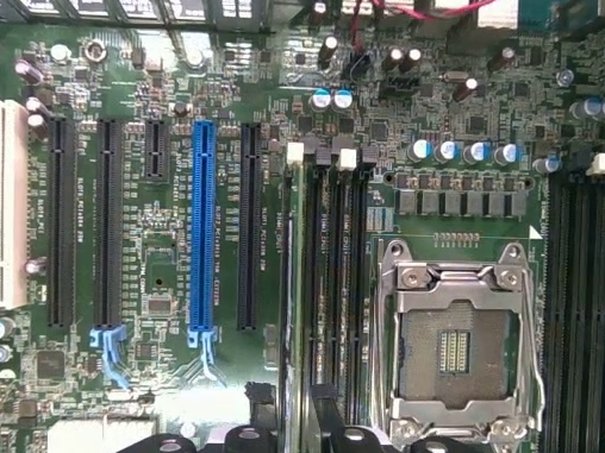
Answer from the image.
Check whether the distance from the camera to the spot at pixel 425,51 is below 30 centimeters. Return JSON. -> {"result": true}
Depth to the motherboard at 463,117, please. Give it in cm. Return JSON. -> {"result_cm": 22.4}
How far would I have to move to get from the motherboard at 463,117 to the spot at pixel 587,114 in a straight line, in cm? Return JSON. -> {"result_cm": 5.6}
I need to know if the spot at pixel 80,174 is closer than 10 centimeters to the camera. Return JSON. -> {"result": false}
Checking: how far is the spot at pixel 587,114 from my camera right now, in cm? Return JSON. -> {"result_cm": 22.4}
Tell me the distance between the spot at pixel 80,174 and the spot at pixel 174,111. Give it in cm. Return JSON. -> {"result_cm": 5.0}
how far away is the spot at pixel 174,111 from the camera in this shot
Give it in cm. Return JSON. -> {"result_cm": 20.6}
